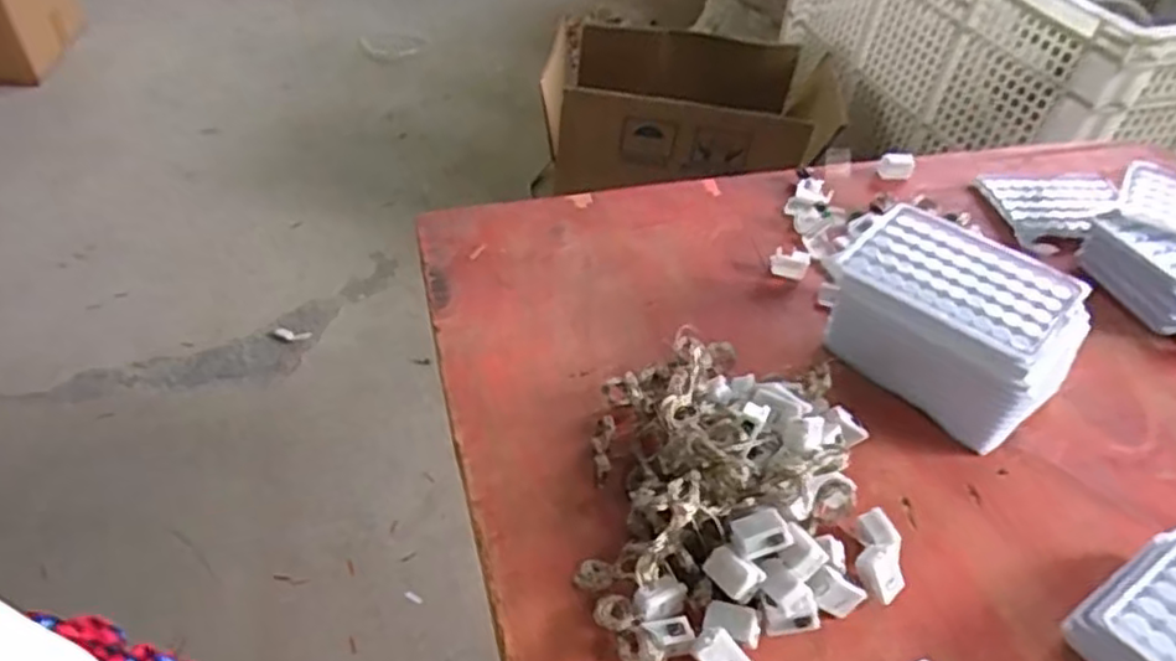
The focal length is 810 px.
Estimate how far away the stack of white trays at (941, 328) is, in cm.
53.4
